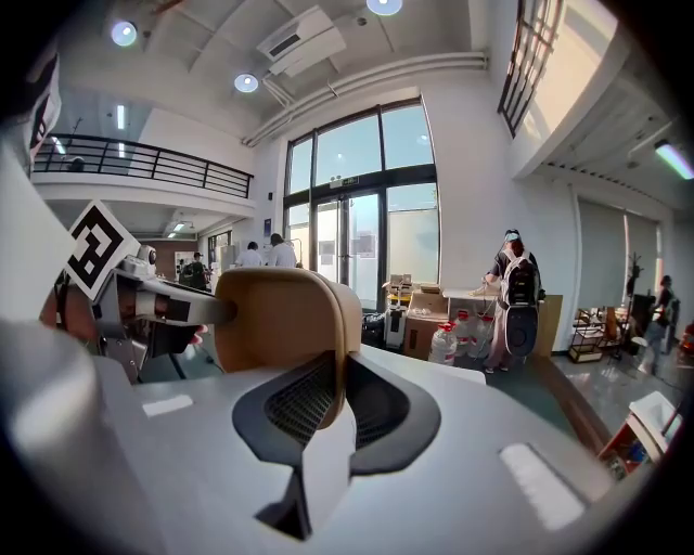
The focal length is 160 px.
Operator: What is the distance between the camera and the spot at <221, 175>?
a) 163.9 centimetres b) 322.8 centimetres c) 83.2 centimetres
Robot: b
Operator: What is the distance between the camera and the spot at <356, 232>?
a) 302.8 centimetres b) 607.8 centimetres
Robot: a
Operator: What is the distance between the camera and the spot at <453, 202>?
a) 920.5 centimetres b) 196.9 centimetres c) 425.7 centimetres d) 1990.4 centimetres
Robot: b
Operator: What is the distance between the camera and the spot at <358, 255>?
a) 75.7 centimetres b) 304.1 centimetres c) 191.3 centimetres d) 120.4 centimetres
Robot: b
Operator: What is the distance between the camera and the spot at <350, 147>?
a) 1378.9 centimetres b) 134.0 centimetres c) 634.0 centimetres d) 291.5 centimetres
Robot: d
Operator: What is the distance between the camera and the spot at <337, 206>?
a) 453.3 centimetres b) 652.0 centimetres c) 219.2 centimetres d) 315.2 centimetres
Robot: d
